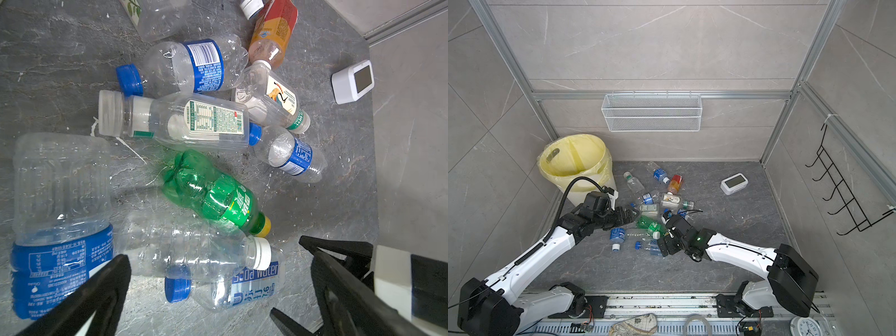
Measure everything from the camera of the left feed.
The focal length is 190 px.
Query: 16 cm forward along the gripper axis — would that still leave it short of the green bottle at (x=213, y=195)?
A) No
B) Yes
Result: A)
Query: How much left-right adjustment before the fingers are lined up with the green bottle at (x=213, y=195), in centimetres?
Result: left: 0.8 cm
